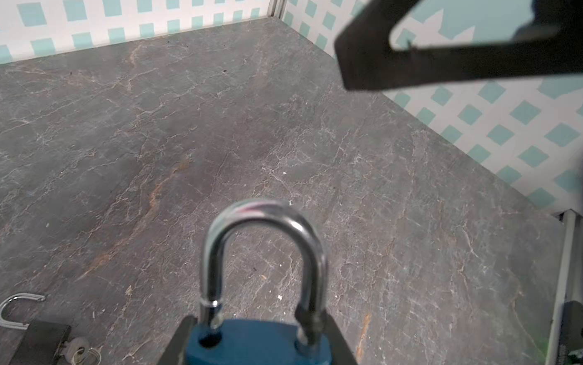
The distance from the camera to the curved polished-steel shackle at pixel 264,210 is 7 cm.
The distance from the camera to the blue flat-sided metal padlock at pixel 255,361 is 7 cm.
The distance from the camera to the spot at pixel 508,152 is 58 cm.
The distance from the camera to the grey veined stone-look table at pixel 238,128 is 42 cm.
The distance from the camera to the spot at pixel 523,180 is 58 cm.
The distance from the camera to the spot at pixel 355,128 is 51 cm.
